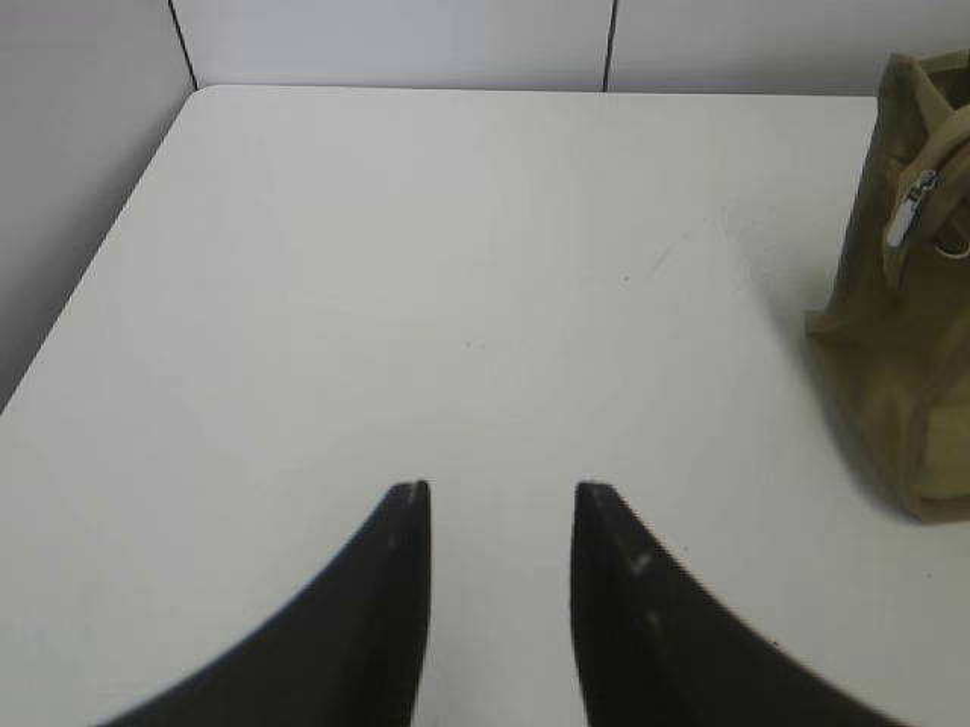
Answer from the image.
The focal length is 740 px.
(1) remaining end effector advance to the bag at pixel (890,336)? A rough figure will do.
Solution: 0.29m
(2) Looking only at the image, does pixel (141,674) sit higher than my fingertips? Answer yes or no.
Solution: no
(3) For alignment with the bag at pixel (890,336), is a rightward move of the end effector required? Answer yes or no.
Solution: yes
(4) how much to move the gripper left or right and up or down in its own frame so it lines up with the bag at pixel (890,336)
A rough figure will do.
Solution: 0.22m right, then 0.07m down
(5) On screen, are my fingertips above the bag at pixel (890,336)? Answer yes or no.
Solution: no
